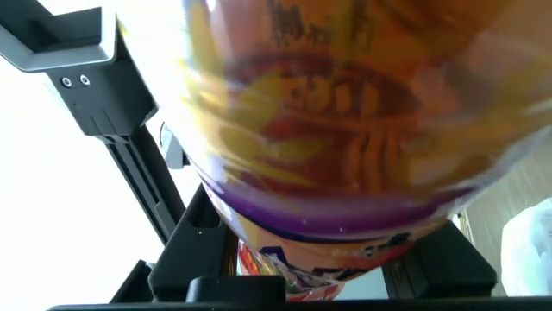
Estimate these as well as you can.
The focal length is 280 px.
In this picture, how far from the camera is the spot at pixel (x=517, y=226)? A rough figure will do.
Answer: 47 cm
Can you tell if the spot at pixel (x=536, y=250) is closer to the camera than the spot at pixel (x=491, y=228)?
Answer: yes
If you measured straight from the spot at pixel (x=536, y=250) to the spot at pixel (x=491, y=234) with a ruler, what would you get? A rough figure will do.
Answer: 10 cm
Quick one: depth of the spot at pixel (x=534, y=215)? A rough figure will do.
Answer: 47 cm
